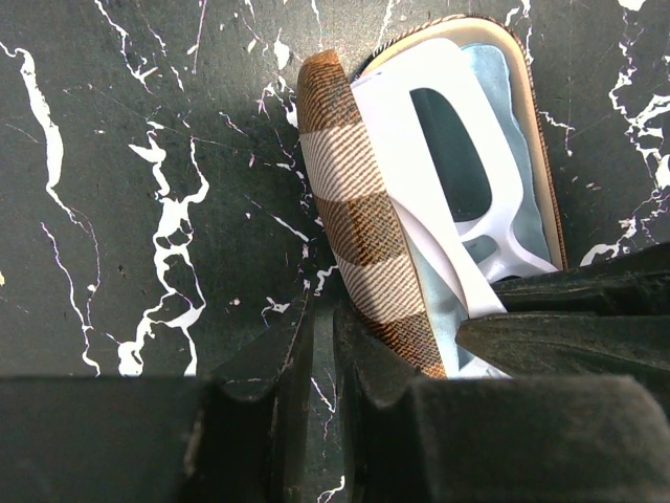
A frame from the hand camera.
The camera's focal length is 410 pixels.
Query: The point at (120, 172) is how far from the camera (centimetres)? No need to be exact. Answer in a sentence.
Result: From where the picture was taken, the point at (120, 172) is about 16 centimetres away.
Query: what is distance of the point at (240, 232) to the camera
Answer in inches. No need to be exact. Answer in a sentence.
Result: The range from the camera to the point at (240, 232) is 7 inches.
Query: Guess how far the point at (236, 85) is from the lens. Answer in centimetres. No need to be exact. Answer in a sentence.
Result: The camera sees the point at (236, 85) at a depth of 15 centimetres.
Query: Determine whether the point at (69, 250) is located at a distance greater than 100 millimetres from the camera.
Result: Yes.
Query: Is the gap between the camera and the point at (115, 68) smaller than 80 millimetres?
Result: No.
